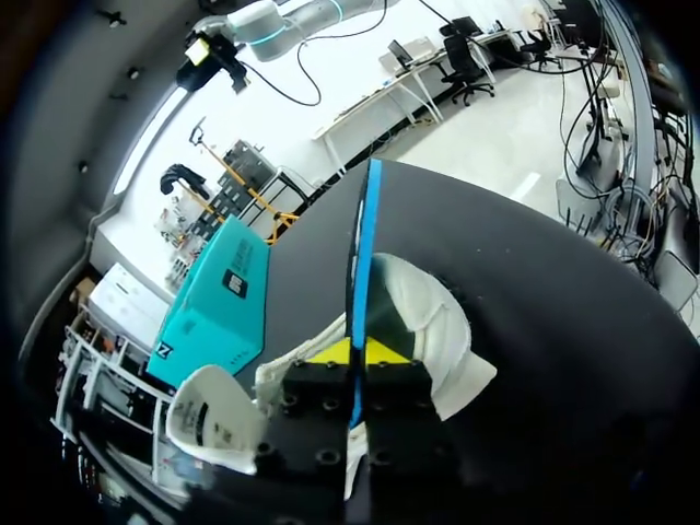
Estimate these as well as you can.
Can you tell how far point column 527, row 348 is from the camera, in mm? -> Maybe 126 millimetres.
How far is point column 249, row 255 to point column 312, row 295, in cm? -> Close to 26.7 centimetres.
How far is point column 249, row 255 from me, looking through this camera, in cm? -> About 52.9 centimetres.
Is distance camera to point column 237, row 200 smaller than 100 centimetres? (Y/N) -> N
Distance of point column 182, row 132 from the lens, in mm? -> It's roughly 2018 millimetres from the lens.
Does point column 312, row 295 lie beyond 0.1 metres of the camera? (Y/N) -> Y
